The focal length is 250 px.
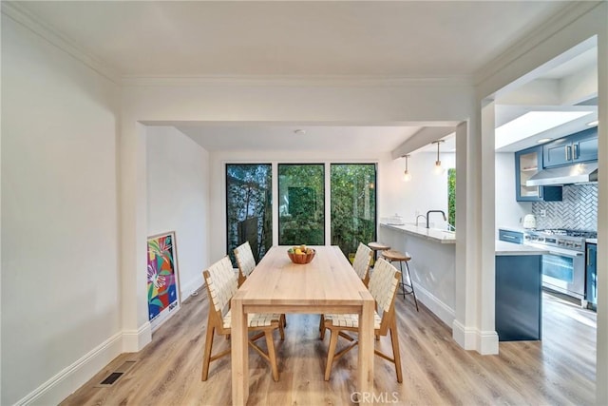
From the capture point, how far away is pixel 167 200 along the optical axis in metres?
3.14

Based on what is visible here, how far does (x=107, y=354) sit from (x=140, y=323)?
11.6 inches

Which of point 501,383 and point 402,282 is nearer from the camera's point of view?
point 501,383

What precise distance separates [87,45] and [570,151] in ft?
18.6

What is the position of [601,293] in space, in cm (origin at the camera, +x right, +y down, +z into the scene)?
(156, 47, 132)

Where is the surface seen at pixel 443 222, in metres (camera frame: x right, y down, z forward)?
(2.71, 0.39, 4.89)

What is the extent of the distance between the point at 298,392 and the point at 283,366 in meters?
0.30

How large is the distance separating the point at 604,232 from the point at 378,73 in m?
1.81

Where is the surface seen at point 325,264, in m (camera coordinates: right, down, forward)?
(0.20, 0.59, 2.40)

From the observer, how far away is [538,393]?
175 cm

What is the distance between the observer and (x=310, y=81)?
2.27 metres

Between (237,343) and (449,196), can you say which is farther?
(449,196)

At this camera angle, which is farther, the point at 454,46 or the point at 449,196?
the point at 449,196

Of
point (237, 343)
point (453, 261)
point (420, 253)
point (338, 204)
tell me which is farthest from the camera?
point (338, 204)

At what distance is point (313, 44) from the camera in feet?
5.80

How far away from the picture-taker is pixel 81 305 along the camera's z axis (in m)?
1.83

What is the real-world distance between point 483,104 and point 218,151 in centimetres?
403

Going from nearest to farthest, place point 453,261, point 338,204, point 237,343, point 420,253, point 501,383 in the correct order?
point 237,343 < point 501,383 < point 453,261 < point 420,253 < point 338,204

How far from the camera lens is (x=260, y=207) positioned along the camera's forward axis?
4.80m

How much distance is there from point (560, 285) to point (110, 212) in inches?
214

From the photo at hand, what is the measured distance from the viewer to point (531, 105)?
232 cm

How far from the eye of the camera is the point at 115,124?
220 centimetres

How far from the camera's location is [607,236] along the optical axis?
1271mm
